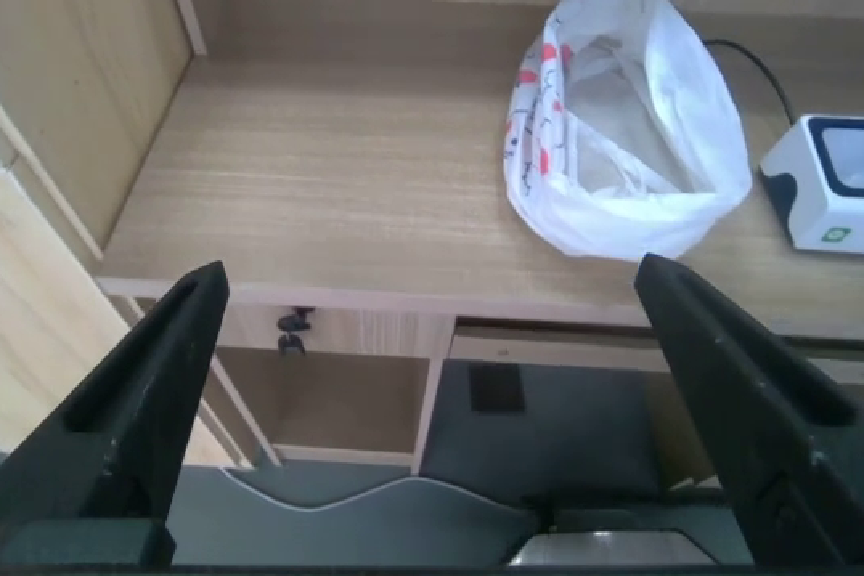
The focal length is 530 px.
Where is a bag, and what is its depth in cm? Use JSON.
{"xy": [622, 137], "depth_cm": 53.9}
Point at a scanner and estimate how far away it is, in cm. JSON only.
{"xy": [839, 162], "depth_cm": 45.4}
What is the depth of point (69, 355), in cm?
61.2
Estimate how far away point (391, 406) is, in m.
1.004
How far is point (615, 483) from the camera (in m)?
1.058
